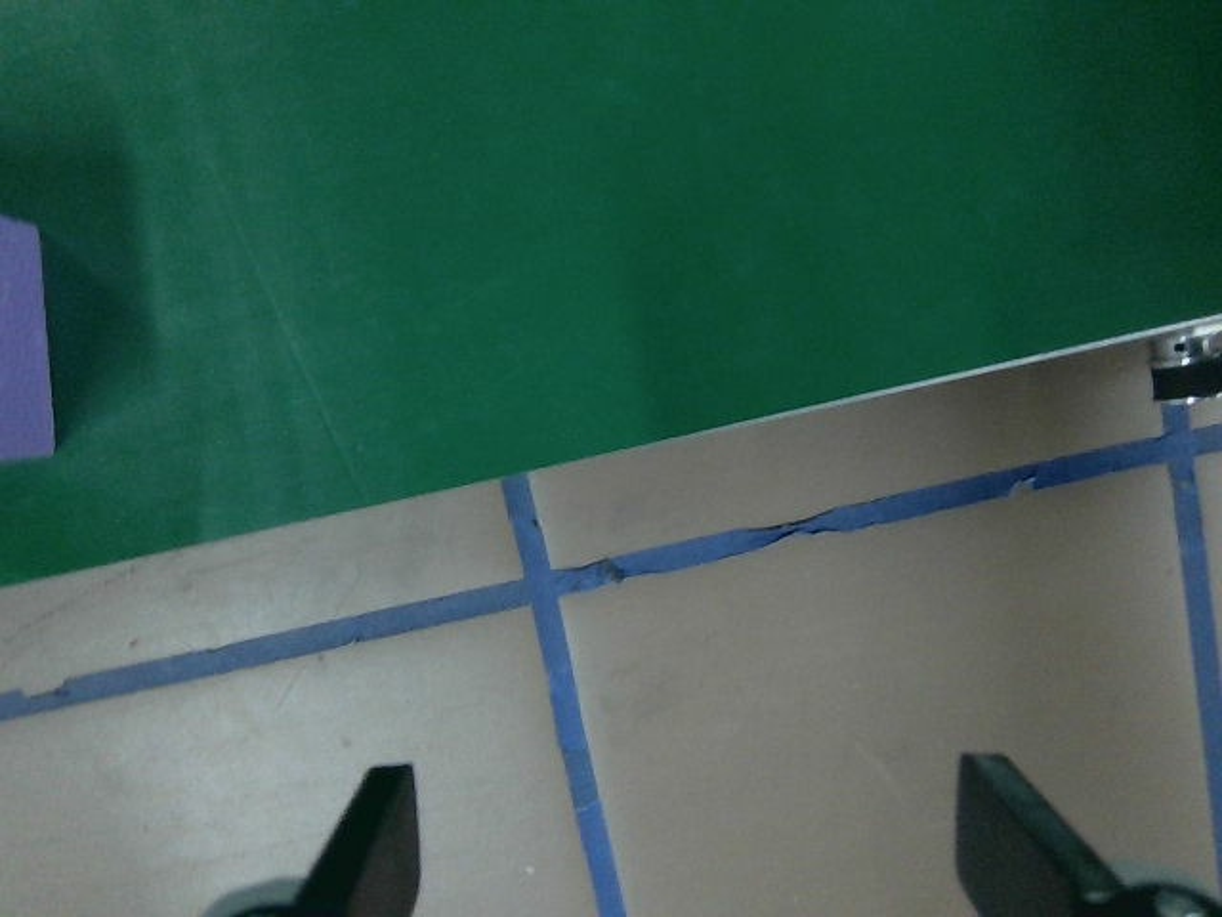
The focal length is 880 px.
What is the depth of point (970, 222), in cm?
24.3
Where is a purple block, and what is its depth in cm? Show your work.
Pixel: (27, 421)
Endpoints: (27, 224), (27, 457)
Apparent span = 457 - 224 = 233 px
Actual span ≈ 6.2 cm
Distance from the camera = focal length * actual span / apparent span = 880 * 6.2 / 233 = 23.4 cm
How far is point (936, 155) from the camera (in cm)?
24.0
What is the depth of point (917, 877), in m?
0.340
